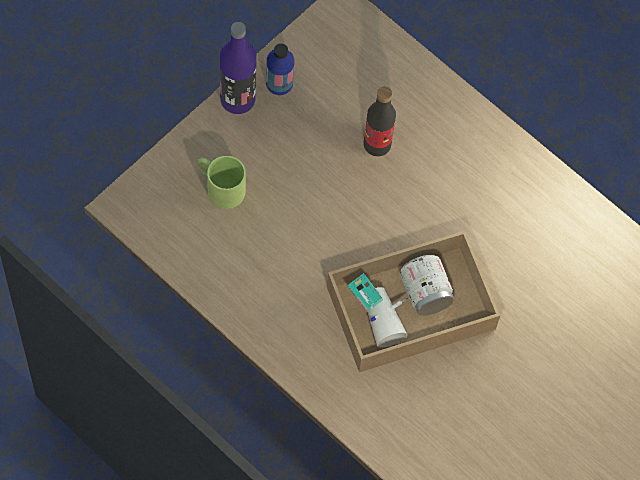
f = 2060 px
Question: distance from camera to the jar at (427, 285)?
Answer: Around 4.19 meters.

Question: Can you tell how far the box at (365, 292) is from the camera?
Answer: Around 4.18 meters.

Question: Straight-line distance, the bottle at (238, 72) to the box at (365, 292)?
Answer: Around 0.53 meters.

Question: From where the camera is, is the spot at pixel (579, 19) the more distant one compared to the bottle at (238, 72)? Yes or no?
Answer: Yes.

Question: Looking at this photo, what's the depth of the spot at pixel (393, 262)?
Answer: Around 4.26 meters.

Question: Looking at this photo, what's the depth of the spot at pixel (372, 310)?
Answer: Around 4.20 meters.

Question: In this picture, how far from the camera is the cup at (386, 322)?
Answer: Around 4.18 meters.

Question: Measure the straight-line distance from the jar at (427, 285) to the cup at (386, 322).
Answer: Around 0.11 meters.

